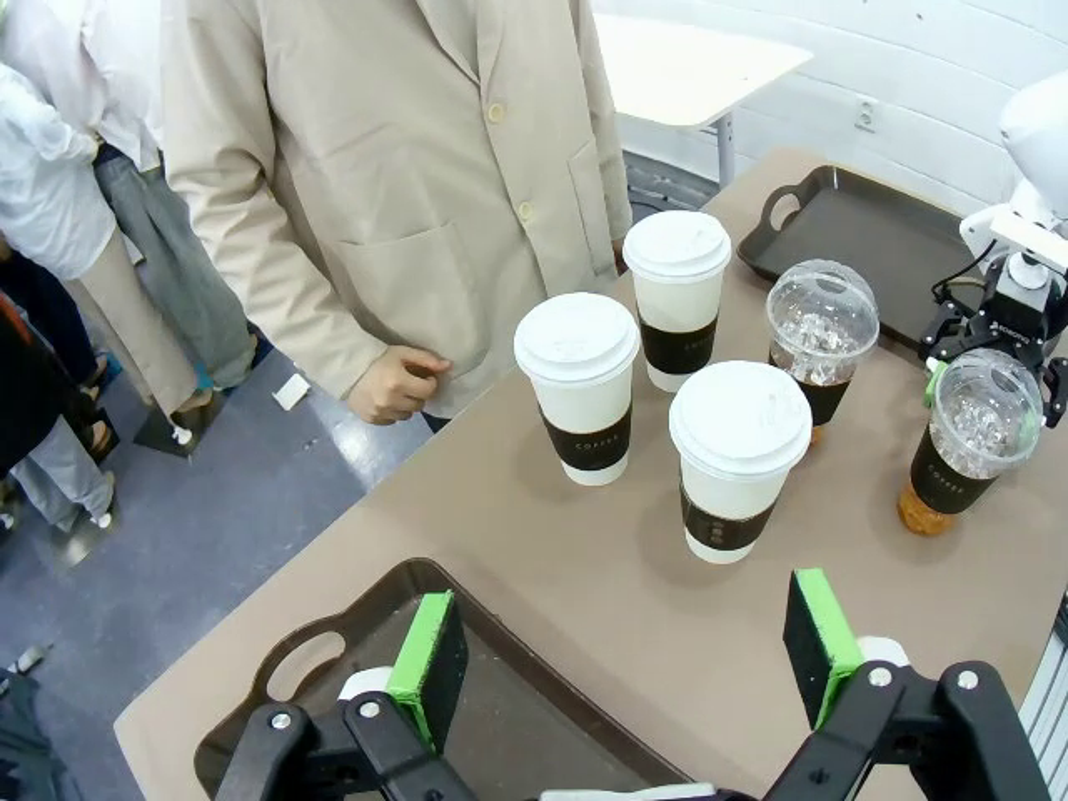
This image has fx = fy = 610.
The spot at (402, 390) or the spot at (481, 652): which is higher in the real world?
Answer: the spot at (402, 390)
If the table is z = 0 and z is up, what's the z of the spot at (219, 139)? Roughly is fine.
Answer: 31 cm
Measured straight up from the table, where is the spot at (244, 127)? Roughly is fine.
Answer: 31 cm
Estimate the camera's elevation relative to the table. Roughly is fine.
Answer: 46 cm
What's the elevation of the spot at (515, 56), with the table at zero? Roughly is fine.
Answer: 28 cm
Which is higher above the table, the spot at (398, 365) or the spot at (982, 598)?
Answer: the spot at (398, 365)
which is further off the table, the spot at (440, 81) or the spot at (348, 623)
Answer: the spot at (440, 81)
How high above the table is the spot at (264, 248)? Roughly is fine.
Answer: 20 cm
